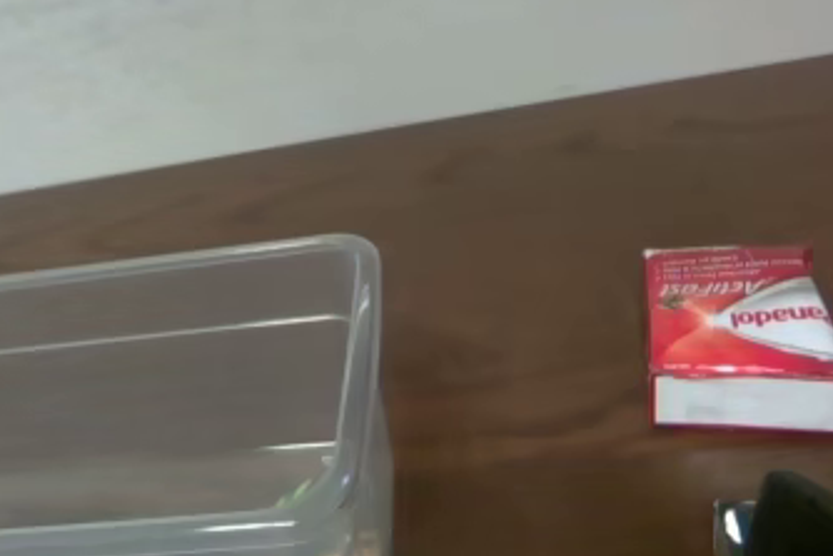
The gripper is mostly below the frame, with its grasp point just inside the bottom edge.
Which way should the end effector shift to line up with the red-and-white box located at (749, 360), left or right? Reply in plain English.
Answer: The red-and-white box located at (749, 360) lies to the gripper's right.
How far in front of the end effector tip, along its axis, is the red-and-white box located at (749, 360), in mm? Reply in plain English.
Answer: Measured along the approach axis, the fingertips are short of the red-and-white box located at (749, 360) by 179 mm.
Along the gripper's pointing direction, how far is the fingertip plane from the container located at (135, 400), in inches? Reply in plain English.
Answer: The along-axis distance from the fingertips to the container located at (135, 400) works out to 8.0 in.
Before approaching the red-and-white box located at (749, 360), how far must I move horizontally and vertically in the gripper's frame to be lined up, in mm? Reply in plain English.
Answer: To line the gripper up with the red-and-white box located at (749, 360) in its own frame, it should move 146 mm to the right and 93 mm down.
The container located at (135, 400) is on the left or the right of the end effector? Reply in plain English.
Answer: Aligning the TCP with the container located at (135, 400) requires a shift to the left.
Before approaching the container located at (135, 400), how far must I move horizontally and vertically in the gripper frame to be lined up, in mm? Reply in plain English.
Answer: In the end effector's frame, pointing the fingers straight at the container located at (135, 400) calls for a shift of 89 mm to the left and 129 mm down.
